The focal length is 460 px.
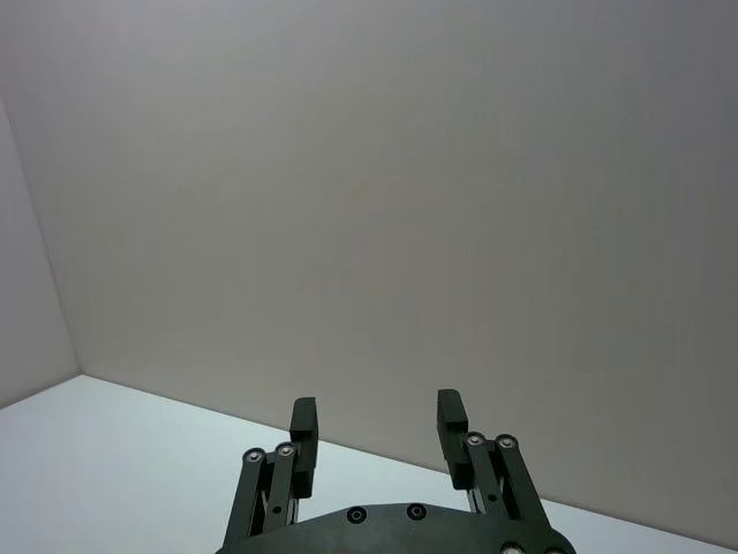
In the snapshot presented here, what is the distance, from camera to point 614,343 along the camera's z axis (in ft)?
1.236

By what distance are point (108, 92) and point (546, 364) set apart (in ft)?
2.037

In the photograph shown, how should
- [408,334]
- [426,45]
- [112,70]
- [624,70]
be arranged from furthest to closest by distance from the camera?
[112,70], [408,334], [426,45], [624,70]

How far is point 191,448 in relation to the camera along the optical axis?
1.901 ft

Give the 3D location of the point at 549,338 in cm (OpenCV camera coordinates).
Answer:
(16.2, 5.5, 40.3)

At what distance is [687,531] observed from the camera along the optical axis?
0.387m

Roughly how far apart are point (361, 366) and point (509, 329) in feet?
0.584

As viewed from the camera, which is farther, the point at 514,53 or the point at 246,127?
the point at 246,127

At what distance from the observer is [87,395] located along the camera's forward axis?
2.423 feet

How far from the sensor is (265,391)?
609mm

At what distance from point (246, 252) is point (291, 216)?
8.8 cm

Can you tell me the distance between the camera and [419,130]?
1.350 ft

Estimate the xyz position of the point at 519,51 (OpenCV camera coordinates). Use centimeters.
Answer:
(11.9, -17.7, 35.4)

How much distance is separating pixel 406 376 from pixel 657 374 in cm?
23.3

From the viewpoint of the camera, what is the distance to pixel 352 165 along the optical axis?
455 millimetres

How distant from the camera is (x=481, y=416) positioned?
0.458m

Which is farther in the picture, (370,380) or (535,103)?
(370,380)

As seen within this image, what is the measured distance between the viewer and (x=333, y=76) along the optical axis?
17.23 inches

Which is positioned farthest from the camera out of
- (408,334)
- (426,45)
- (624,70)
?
(408,334)

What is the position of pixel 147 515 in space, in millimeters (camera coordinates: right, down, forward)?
(-232, 251, 475)

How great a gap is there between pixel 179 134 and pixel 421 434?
45.7cm

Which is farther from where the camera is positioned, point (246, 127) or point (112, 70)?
point (112, 70)

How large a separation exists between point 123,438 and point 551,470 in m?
0.540
